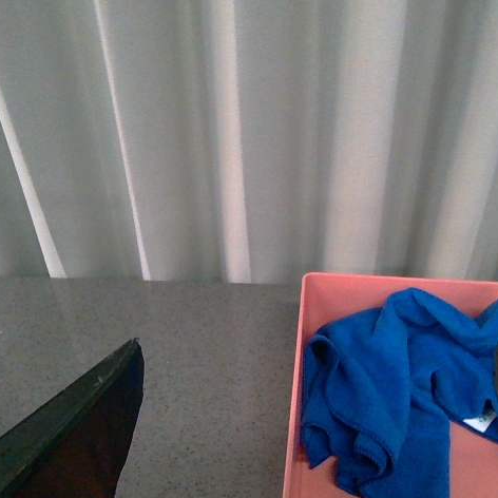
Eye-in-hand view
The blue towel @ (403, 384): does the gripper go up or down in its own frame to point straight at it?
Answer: Down.
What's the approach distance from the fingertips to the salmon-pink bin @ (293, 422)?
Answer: ~0.140 m.
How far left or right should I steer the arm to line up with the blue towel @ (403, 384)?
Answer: 0.117 m right.
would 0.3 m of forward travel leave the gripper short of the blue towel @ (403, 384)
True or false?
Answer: False.
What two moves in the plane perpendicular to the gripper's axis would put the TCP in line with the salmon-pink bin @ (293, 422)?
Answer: 0.005 m right, then 0.201 m down.
